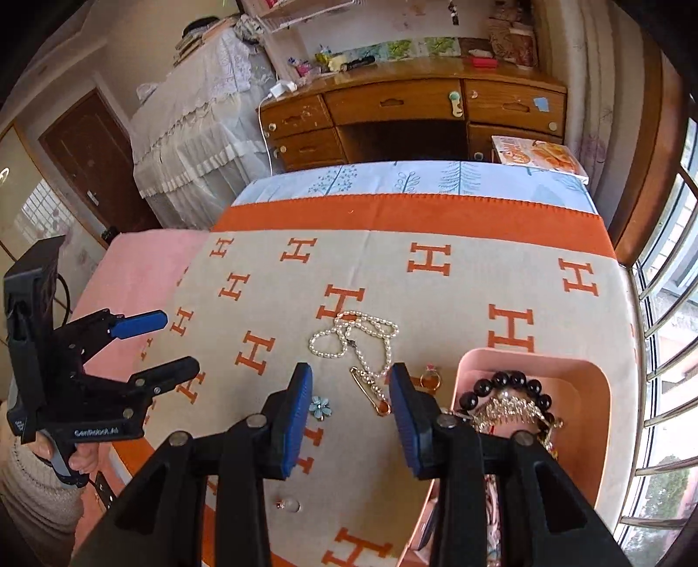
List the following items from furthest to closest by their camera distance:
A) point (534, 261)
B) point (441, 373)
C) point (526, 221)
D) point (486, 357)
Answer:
1. point (526, 221)
2. point (534, 261)
3. point (441, 373)
4. point (486, 357)

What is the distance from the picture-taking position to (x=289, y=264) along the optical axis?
1.115 feet

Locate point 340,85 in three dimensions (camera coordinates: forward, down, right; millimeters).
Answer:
(708, -751, -32)

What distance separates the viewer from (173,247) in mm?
794

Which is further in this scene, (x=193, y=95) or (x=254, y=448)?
(x=193, y=95)

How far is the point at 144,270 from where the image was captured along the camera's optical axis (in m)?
0.801

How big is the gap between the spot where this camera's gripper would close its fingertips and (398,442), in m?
0.106

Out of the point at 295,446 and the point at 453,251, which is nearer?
the point at 295,446

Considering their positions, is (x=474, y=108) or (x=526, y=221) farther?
(x=474, y=108)

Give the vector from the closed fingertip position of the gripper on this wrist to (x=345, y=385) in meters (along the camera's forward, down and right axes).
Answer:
(0.102, 0.040, -0.005)

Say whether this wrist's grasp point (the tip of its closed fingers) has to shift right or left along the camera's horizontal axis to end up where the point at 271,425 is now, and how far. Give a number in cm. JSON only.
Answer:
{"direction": "left", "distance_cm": 2.7}

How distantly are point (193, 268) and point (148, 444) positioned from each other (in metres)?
0.308

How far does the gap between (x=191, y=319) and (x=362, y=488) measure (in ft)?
1.071

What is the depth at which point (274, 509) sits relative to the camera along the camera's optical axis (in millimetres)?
181

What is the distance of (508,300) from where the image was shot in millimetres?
224

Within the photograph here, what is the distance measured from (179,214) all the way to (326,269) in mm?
1853

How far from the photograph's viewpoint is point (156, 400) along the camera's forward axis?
0.288 m

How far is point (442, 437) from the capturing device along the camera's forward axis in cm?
7.1

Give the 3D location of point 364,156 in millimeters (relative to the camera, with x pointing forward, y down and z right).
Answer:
(1038, -623, 62)

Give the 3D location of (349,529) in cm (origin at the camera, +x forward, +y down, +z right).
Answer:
(15.8, 18.6, -0.1)

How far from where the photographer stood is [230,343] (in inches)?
11.75

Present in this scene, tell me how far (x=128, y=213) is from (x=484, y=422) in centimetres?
348.5

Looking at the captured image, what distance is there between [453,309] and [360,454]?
0.506ft

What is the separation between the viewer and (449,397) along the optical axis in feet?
0.648

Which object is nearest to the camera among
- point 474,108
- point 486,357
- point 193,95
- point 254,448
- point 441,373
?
point 254,448

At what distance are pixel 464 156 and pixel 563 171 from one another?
47.7 centimetres

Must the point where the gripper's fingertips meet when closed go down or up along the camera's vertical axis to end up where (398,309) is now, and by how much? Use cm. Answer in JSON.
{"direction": "up", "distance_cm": 2.7}
